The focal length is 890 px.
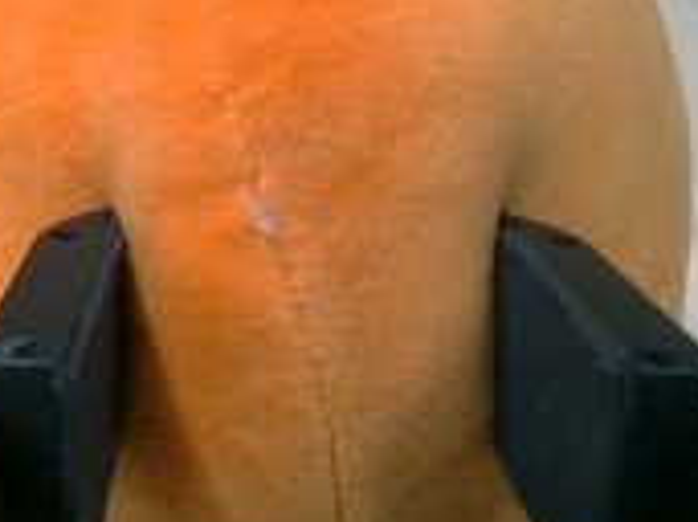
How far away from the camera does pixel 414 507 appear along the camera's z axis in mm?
90

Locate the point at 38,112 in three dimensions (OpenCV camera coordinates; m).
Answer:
(-0.033, -0.016, 0.089)

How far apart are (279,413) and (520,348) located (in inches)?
0.93

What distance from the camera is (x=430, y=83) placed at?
88 mm

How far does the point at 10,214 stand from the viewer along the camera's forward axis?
0.092 meters

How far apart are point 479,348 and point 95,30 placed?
0.050 metres

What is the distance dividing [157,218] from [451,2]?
3.6 cm

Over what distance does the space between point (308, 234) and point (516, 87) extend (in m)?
0.027

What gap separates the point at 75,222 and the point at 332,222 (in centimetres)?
2.7

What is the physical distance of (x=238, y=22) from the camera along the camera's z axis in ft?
0.279

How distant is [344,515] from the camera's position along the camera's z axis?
0.088 metres

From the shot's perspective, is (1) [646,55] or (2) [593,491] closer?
(2) [593,491]

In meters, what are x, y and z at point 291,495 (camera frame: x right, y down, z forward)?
(-0.006, 0.023, 0.087)

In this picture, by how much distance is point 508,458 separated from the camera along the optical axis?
9.1 cm

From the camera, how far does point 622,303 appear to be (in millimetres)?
81

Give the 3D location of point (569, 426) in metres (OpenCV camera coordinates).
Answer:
(0.018, 0.014, 0.080)

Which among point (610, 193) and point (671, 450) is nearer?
point (671, 450)

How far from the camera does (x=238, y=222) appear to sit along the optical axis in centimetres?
8.4

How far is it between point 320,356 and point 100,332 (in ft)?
0.069

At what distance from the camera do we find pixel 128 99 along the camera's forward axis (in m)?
0.086

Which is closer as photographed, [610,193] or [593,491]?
[593,491]
